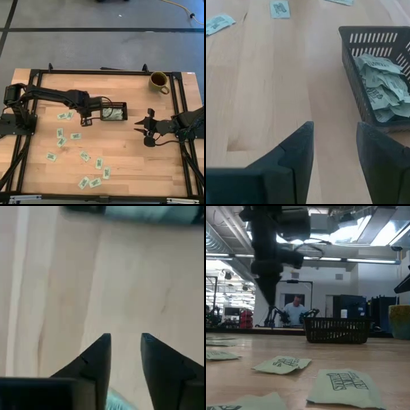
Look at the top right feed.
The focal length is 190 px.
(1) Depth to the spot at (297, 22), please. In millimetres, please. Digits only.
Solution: 351
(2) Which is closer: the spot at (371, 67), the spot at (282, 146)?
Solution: spot at (282, 146)
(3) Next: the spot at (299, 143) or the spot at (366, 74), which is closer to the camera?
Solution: spot at (299, 143)
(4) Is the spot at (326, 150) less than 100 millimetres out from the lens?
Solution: no
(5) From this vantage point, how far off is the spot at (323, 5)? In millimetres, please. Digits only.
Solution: 391
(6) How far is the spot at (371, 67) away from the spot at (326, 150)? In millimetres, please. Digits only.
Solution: 119
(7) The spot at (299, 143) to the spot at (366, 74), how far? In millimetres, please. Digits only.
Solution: 188
